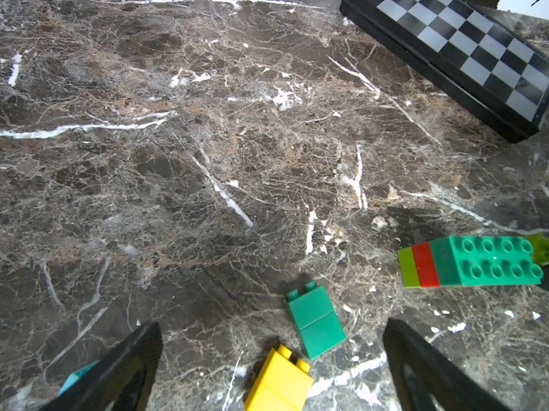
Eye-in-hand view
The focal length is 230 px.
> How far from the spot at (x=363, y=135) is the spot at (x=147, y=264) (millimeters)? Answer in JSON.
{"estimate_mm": 246}
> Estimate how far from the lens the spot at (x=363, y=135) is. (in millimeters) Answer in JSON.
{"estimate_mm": 260}
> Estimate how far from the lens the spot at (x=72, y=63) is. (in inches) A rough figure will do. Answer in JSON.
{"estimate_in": 9}
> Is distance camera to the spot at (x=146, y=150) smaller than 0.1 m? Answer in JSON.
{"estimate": false}
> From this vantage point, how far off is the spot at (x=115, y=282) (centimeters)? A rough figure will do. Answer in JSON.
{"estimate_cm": 17}
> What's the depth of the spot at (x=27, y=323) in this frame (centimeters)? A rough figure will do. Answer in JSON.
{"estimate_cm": 16}
